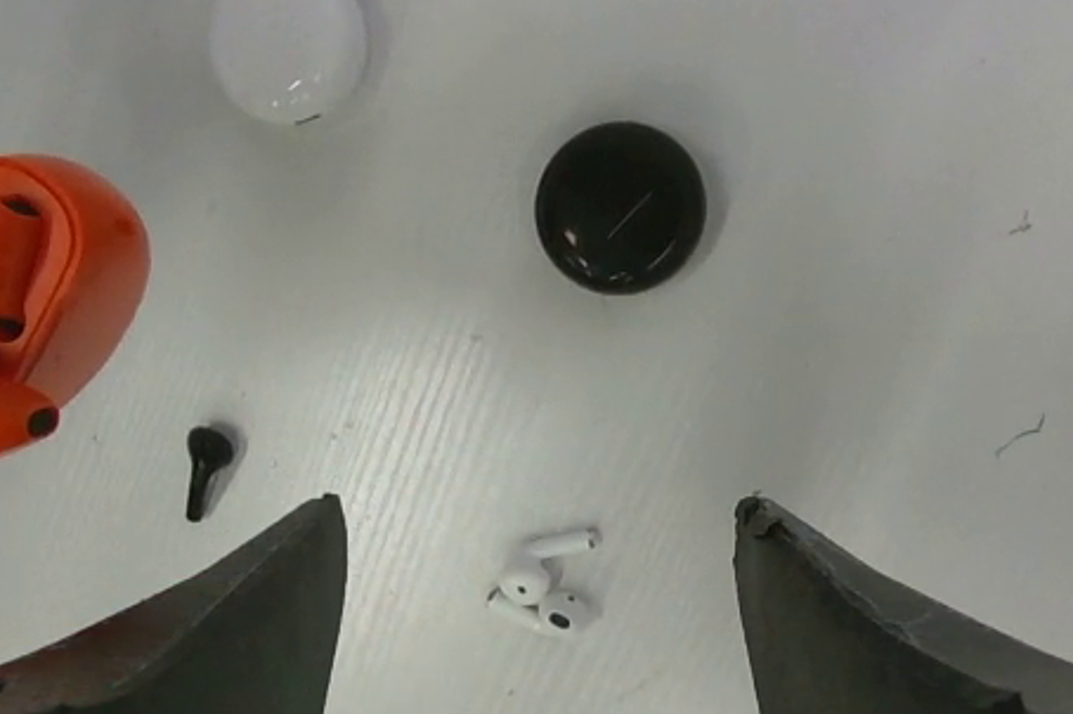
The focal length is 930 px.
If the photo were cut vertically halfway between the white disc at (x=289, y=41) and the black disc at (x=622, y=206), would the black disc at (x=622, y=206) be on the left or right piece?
Right
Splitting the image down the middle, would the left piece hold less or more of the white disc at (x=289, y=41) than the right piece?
More
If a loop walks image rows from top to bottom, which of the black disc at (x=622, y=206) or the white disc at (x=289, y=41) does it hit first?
The white disc
